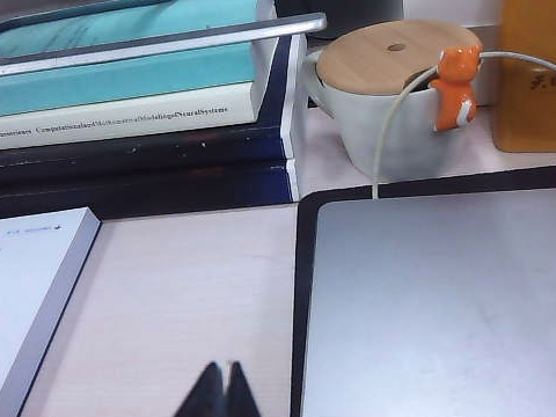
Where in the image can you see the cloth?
Not in view.

